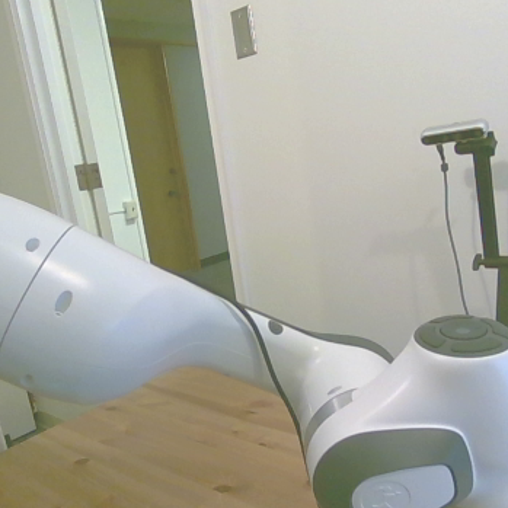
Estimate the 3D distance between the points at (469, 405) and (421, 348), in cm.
4.8
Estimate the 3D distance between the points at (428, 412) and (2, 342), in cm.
27.2
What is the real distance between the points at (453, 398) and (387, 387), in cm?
4.3
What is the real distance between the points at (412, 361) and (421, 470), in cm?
7.2
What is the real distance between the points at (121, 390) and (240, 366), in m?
0.128
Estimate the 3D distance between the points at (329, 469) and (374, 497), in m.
0.035
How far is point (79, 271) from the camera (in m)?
0.336
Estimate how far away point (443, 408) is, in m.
0.384
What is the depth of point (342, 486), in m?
0.385
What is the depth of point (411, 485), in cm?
38.0
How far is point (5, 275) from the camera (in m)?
0.324
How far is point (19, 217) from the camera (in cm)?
34.4
